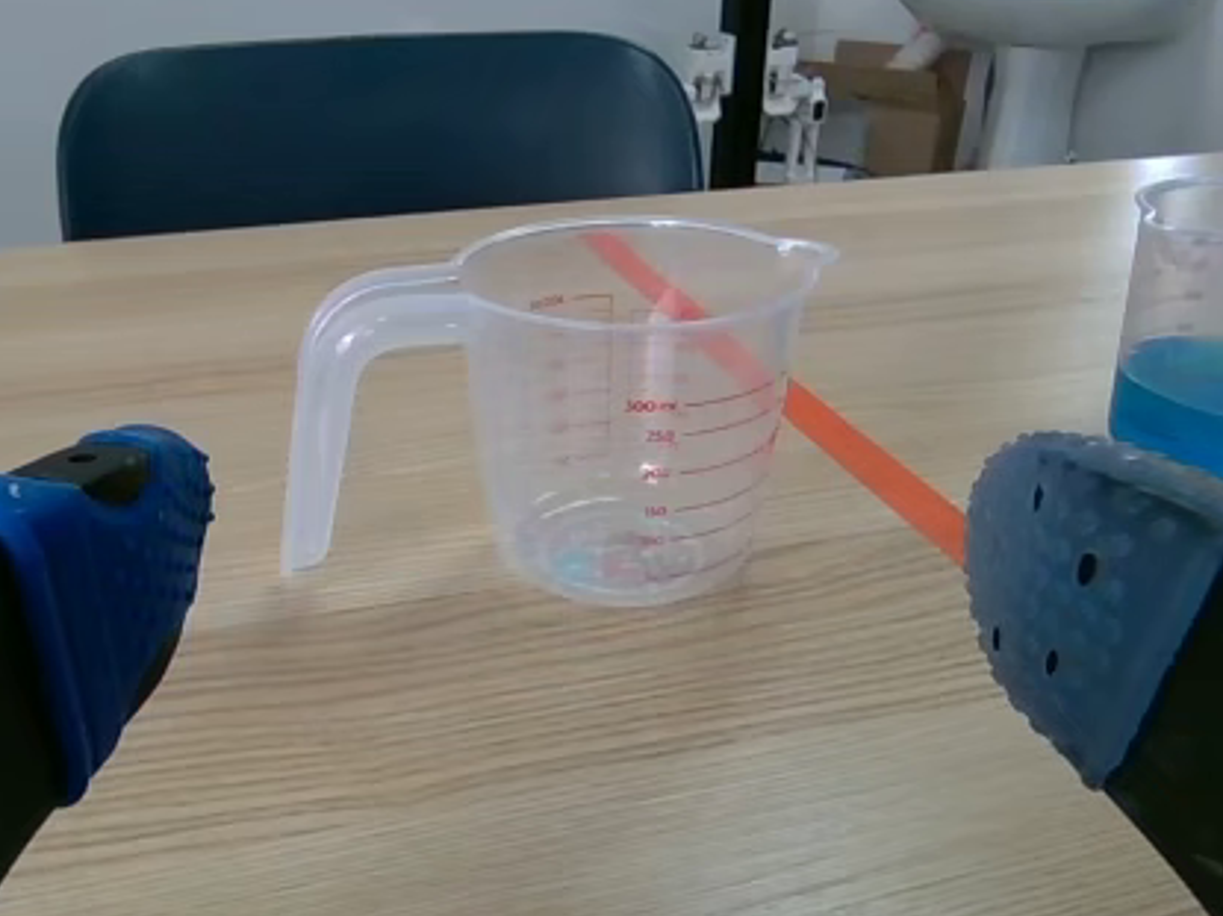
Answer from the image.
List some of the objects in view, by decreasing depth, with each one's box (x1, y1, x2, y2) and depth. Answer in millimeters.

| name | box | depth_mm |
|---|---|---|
| cardboard box | [802, 41, 973, 177] | 2487 |
| dark blue chair | [59, 32, 701, 242] | 806 |
| clear plastic measuring cup | [283, 218, 834, 607] | 267 |

